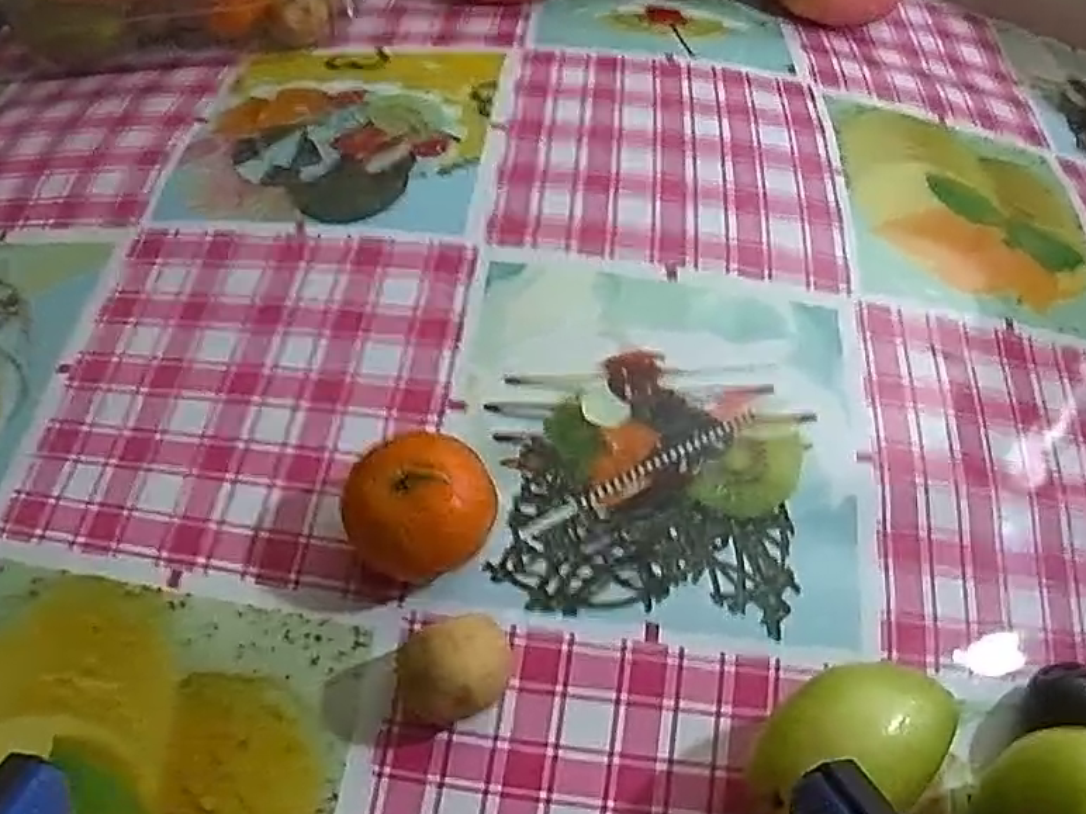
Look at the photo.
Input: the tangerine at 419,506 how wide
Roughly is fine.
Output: 4 cm
